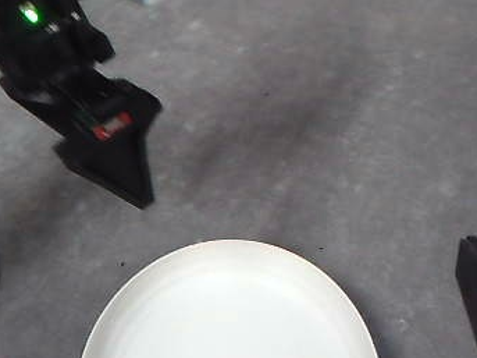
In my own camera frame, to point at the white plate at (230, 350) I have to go down.
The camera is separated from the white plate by 45.7 cm.
